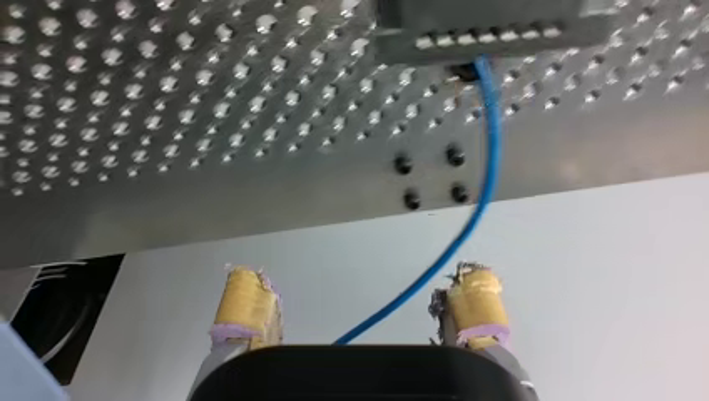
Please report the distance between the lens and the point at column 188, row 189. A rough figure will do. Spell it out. twelve inches
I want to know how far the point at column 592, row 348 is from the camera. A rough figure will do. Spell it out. twenty-seven inches
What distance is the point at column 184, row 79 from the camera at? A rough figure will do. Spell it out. ten inches
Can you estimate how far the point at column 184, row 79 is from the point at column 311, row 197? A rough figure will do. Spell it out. four inches
